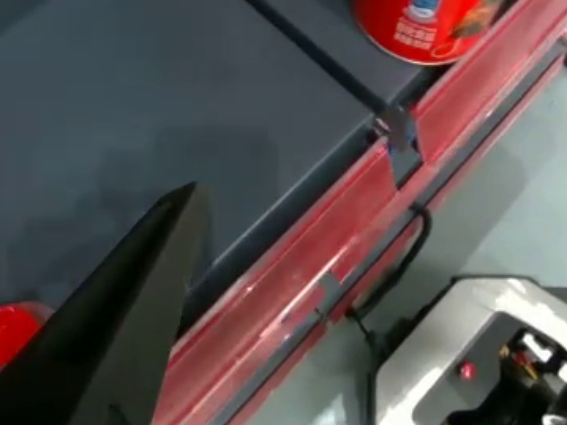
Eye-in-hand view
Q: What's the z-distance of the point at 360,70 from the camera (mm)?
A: 229 millimetres
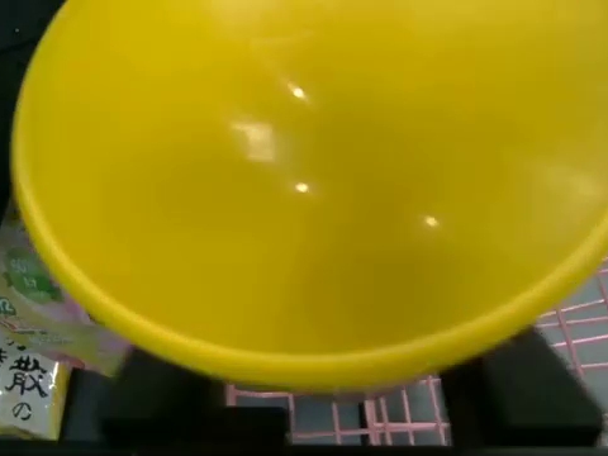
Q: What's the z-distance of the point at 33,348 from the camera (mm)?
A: 309 millimetres
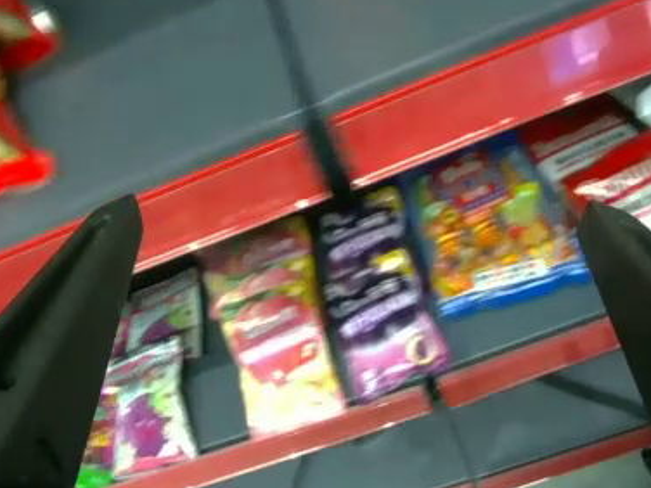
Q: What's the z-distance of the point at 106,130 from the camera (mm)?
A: 332 millimetres
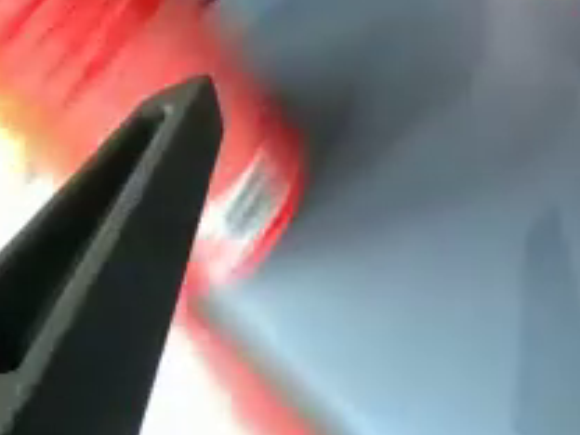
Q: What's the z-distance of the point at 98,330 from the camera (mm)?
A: 94 millimetres
